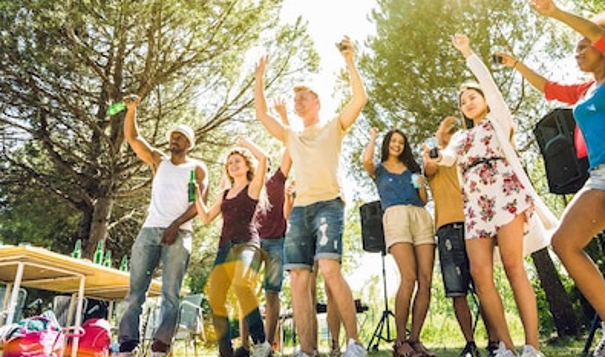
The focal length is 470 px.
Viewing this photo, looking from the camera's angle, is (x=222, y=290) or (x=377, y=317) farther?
(x=377, y=317)

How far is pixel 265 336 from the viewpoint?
3.48 metres

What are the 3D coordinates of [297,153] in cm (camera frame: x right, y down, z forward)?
(-2, -16, 299)

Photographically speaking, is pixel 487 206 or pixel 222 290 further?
pixel 222 290

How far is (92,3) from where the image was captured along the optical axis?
757 cm

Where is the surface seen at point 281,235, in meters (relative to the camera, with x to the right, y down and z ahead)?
(-0.17, 0.46, 3.92)

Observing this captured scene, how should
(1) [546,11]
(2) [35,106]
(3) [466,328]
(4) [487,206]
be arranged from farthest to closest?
1. (2) [35,106]
2. (3) [466,328]
3. (4) [487,206]
4. (1) [546,11]

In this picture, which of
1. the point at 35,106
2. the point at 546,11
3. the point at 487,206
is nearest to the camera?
the point at 546,11

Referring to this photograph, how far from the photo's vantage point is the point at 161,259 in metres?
3.52

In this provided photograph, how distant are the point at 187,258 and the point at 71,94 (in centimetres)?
604

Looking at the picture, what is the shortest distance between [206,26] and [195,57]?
0.57 metres

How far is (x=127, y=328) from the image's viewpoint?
3389 mm

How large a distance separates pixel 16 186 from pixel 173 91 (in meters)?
3.63

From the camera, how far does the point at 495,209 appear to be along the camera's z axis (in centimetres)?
243

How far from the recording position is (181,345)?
11.5 m

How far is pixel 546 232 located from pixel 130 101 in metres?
3.13

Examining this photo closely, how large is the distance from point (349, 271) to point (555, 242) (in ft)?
70.0

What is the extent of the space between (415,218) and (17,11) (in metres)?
7.26

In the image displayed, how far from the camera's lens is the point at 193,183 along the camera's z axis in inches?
140

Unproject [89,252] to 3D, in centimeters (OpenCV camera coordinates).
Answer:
(-352, 121, 817)

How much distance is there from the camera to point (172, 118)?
9.18m

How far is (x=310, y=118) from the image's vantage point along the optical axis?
317cm

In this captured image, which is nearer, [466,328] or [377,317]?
[466,328]
